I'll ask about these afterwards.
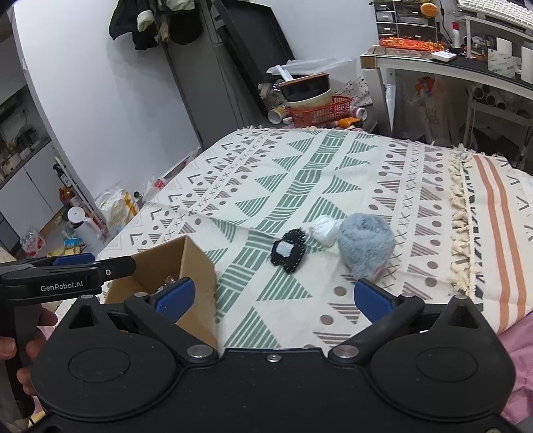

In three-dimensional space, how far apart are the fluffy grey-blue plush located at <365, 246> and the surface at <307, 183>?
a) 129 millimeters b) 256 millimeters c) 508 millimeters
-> b)
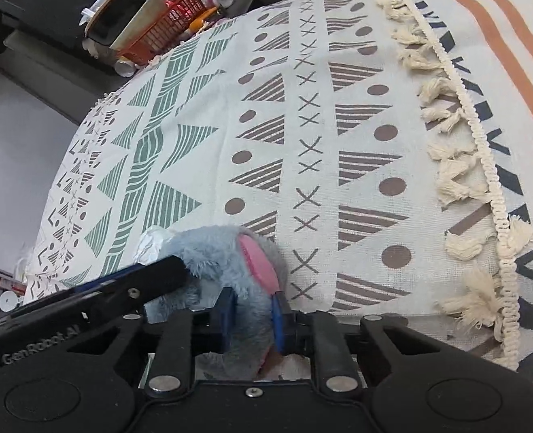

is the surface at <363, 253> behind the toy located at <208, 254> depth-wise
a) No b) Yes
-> b)
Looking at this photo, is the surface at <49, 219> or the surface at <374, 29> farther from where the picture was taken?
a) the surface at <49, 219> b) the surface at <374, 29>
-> a)
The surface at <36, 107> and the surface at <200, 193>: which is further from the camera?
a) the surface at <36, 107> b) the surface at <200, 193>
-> a)
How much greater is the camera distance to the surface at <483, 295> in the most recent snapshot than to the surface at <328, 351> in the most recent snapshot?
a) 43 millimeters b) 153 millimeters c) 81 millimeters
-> a)
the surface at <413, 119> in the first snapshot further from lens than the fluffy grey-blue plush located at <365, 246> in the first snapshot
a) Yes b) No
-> a)
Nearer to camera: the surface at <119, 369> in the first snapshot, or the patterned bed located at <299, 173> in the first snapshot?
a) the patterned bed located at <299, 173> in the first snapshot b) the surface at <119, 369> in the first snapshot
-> b)
